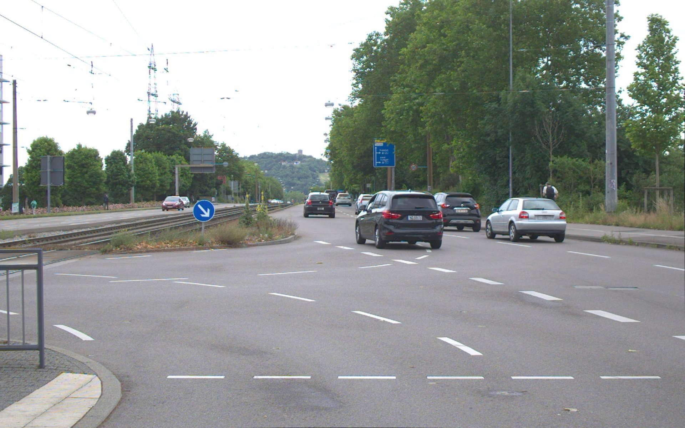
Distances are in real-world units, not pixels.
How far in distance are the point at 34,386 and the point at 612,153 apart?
55.2 metres

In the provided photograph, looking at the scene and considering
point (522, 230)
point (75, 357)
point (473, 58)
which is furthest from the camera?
point (473, 58)

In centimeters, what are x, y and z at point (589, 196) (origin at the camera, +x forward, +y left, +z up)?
(5664, -1153, 60)

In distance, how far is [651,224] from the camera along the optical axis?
4653 cm

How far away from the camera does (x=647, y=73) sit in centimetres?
4700

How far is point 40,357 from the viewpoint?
11.0 metres

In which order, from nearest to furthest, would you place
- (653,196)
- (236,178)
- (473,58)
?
(236,178) < (653,196) < (473,58)

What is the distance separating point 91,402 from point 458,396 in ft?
9.28

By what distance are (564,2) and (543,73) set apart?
4.80 meters

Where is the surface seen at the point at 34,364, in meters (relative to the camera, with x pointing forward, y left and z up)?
(10.68, 2.67, -1.35)

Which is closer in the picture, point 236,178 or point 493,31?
point 236,178

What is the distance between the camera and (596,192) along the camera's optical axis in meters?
57.1

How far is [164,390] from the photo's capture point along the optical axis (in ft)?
32.3

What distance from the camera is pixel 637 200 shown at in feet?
182

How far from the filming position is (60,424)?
820 cm

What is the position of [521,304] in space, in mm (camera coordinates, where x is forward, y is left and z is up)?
(17355, -2579, -1342)

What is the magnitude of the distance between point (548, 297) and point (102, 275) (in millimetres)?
8560

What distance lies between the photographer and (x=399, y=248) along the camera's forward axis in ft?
108

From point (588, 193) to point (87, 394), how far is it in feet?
162

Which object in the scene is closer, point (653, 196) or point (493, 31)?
point (653, 196)

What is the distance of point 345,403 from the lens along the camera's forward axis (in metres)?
9.26

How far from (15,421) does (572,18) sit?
62376 mm

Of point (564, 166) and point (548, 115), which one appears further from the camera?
point (548, 115)
